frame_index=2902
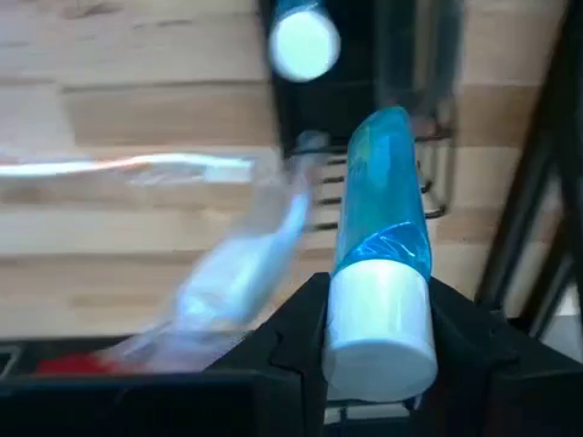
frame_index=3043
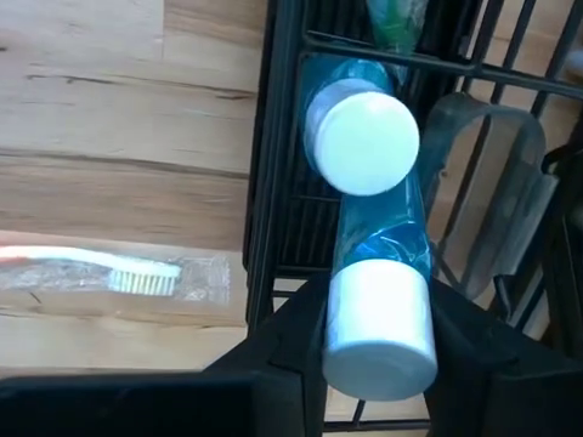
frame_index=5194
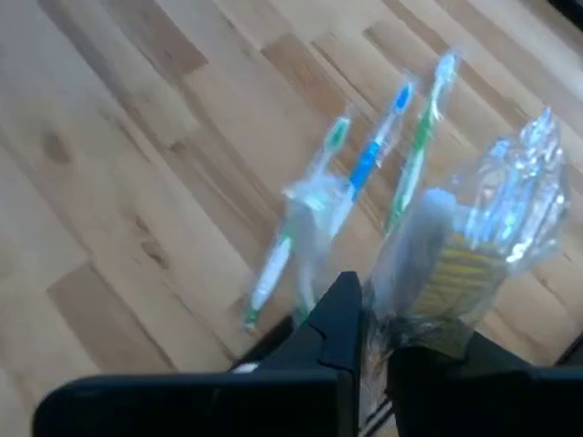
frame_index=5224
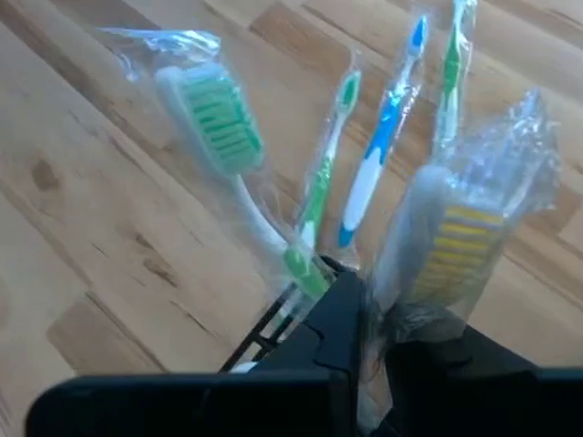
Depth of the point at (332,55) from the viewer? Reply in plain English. 306 millimetres or so.
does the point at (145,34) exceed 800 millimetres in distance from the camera no
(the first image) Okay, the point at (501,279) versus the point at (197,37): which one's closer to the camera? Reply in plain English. Going with the point at (197,37).
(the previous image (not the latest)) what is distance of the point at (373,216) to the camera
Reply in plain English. I'd say 326 millimetres.
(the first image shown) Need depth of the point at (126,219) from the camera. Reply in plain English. Estimated at 299 millimetres.
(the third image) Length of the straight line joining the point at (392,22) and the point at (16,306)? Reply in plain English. About 411 millimetres apart.
